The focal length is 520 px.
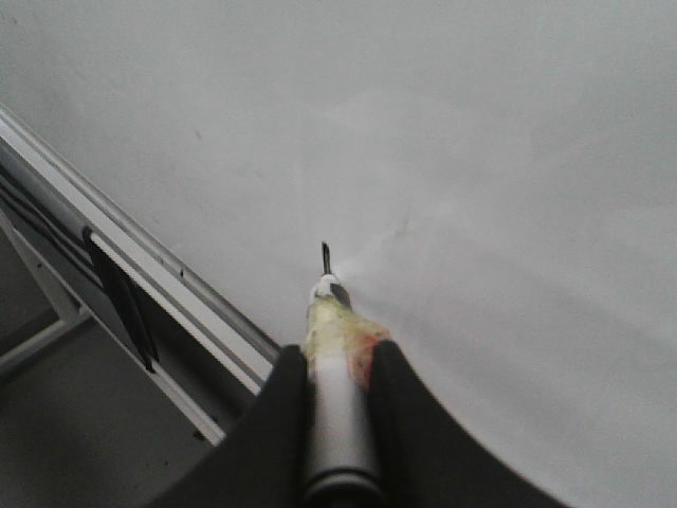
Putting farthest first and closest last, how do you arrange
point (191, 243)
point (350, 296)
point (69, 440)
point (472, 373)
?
point (69, 440)
point (191, 243)
point (350, 296)
point (472, 373)

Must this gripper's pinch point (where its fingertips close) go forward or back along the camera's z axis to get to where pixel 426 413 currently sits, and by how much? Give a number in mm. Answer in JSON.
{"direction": "back", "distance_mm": 34}

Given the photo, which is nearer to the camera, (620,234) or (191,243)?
(620,234)

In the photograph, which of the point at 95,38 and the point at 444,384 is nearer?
the point at 444,384

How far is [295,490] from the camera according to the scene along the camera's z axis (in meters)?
0.071

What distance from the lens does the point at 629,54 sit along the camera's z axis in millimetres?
90

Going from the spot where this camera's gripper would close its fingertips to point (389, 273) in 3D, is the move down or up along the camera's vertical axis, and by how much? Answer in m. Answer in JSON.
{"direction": "up", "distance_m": 0.022}

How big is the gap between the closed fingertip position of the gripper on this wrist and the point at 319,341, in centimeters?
1.1

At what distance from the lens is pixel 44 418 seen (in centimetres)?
114.4

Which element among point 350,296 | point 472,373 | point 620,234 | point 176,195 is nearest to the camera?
point 620,234

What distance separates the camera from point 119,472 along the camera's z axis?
1.075 meters

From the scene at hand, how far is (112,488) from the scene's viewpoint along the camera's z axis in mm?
1053

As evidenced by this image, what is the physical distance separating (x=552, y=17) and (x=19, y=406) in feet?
4.480

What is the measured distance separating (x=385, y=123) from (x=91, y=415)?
1237 mm

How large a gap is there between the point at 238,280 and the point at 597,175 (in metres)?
0.194

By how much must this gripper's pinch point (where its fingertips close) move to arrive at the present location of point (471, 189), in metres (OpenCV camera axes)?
(0.031, -0.045, 0.011)

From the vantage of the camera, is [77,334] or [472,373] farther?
[77,334]

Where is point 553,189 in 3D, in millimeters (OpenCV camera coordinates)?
(46, -11, 113)

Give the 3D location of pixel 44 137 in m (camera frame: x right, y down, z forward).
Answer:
(-0.219, -0.078, 0.384)

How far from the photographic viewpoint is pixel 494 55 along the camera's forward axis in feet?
0.347

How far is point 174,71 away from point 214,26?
0.039m

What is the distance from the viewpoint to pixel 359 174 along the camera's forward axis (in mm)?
153

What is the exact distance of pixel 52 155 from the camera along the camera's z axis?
1.307 ft

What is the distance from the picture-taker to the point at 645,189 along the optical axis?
0.100 m

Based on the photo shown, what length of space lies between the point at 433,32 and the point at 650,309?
0.076 m

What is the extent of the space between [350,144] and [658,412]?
104 millimetres

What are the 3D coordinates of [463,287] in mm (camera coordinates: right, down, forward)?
(35, 13, 149)
